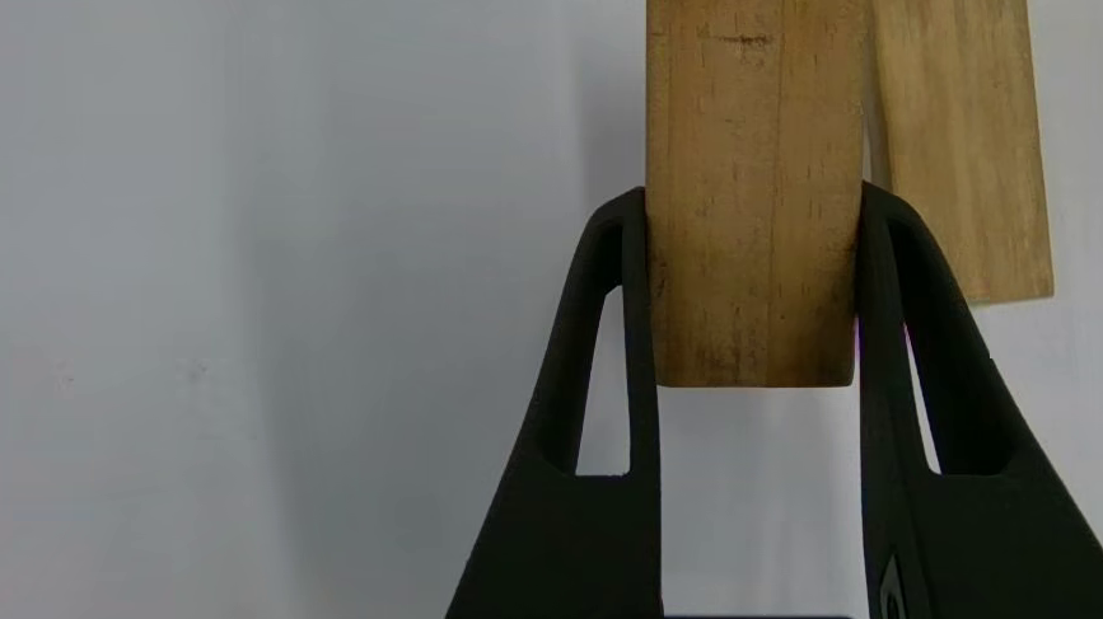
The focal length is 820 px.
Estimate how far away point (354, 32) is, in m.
0.18
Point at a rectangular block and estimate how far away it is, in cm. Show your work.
Pixel: (757, 9)
Edges: (646, 167), (860, 167)
Size in pixels = 860 - 646 = 214 px
True size: about 3.1 cm
Distance = focal length * true size / size in pixels = 820 * 3.1 / 214 = 11.9 cm
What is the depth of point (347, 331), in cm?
17.6
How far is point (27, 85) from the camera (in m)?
0.17
